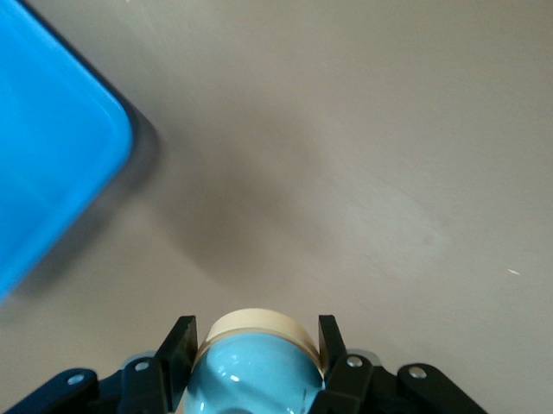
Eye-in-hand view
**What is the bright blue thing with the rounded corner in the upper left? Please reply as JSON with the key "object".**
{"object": "plastic tray or bin, only partly in view"}

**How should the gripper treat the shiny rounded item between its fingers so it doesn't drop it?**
Hold it firmly but gently

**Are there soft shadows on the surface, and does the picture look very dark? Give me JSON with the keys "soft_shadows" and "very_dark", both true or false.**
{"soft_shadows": true, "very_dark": false}

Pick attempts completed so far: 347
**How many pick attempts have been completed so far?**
347 pick attempts

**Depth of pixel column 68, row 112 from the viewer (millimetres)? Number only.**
289

